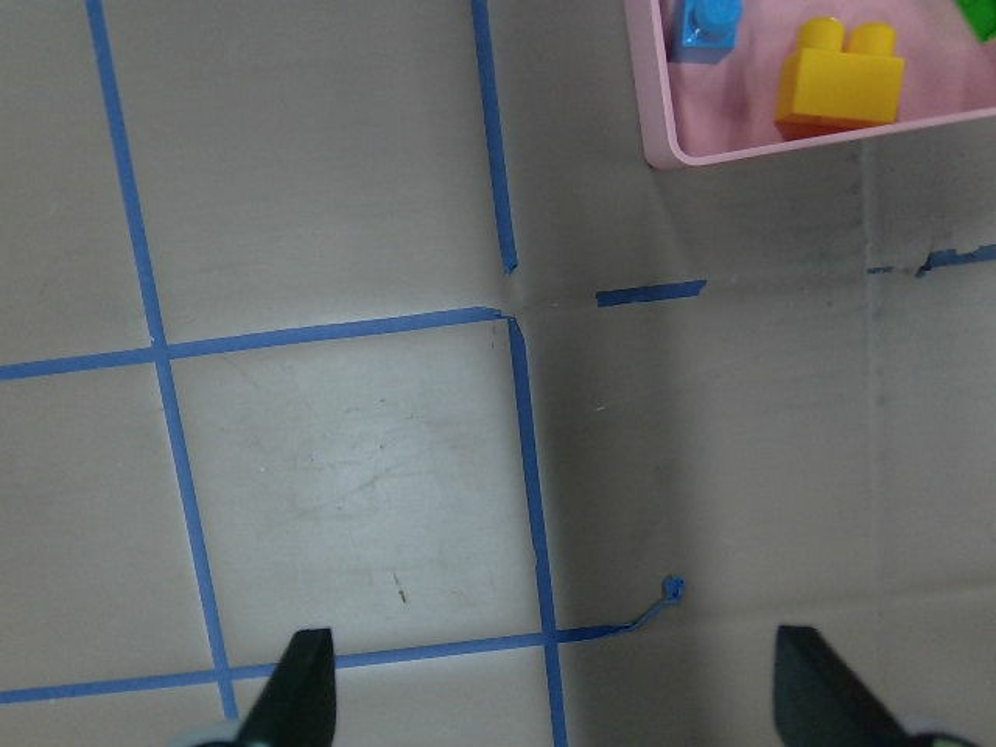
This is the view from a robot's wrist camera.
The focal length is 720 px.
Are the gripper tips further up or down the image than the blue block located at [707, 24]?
down
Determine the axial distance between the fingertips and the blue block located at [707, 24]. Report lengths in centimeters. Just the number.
27.2
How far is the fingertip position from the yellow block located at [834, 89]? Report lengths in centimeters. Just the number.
40.1
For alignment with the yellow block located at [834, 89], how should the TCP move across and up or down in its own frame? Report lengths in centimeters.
18.5 to the right and 19.7 up
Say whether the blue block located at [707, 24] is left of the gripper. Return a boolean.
false
